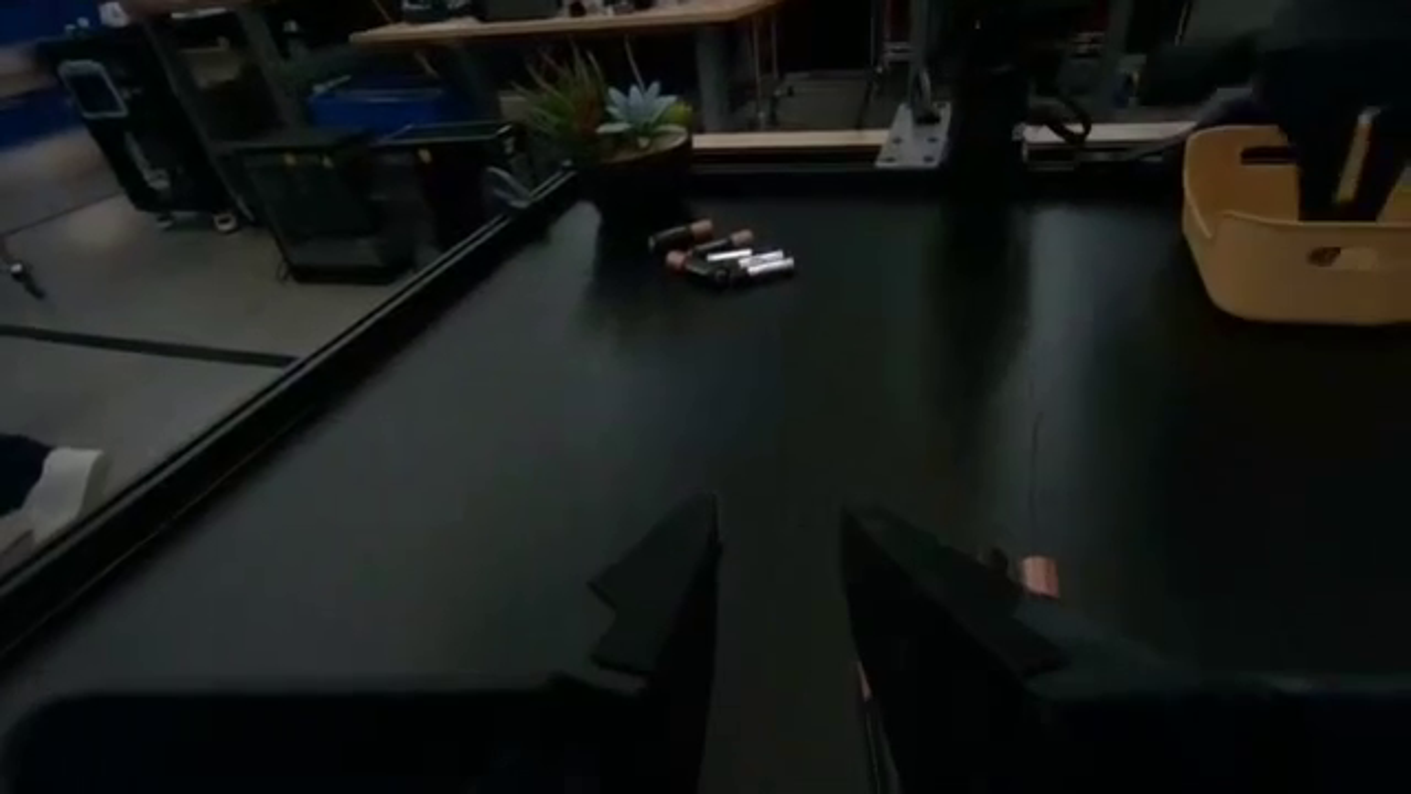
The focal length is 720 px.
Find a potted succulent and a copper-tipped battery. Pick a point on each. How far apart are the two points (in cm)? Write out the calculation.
Potted succulent: pixel (620, 131), depth ~ 52.6 cm
Copper-tipped battery: pixel (693, 232), depth ~ 53.2 cm
Offset in the image plane ~ 9.1 cm
Depth offset = 53.2 - 52.6 = 0.6 cm
Total distance = sqrt(offset in the image plane**2 + depth offset**2) = sqrt(9.1**2 + 0.6**2) = 9.1 cm
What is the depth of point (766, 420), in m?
0.353
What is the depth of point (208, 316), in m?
2.553
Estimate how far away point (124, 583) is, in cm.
31.3
